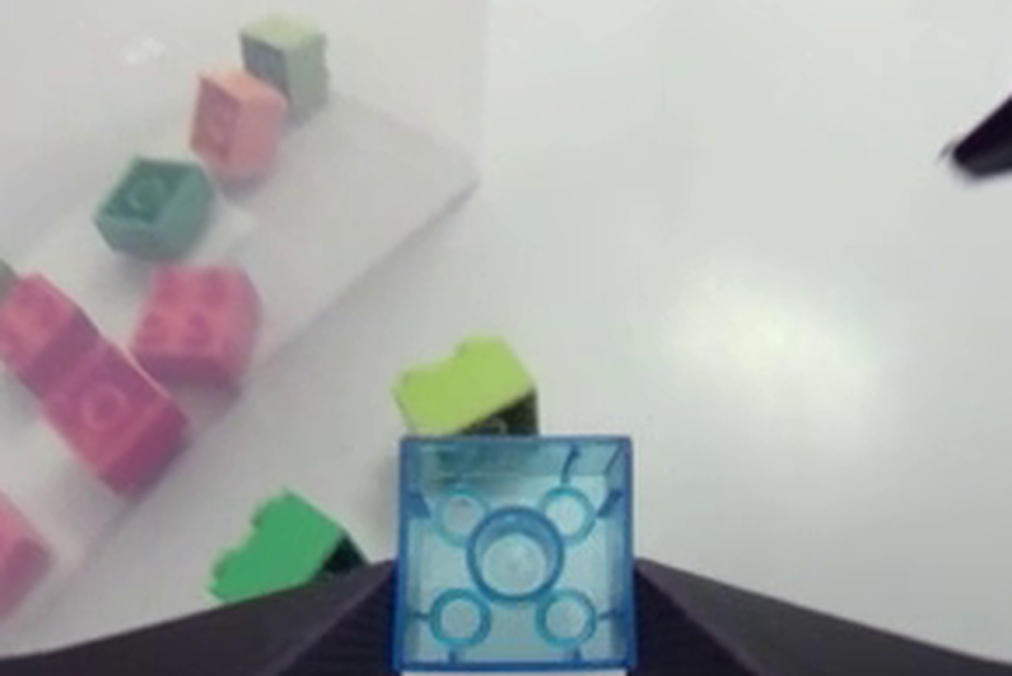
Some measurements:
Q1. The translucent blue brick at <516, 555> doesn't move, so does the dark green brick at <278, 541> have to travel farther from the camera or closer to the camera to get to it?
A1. Closer.

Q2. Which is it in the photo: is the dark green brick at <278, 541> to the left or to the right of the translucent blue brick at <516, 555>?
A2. Left.

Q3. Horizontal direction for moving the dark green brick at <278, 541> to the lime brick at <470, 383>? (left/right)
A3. Right.

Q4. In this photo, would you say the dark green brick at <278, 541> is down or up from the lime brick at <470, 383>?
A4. Down.

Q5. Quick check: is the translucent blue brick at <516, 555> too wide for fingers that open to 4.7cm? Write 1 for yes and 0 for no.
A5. 0

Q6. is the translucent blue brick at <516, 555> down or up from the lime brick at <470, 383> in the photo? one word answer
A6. Down.

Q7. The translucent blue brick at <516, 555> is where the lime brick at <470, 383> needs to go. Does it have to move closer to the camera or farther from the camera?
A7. Closer.

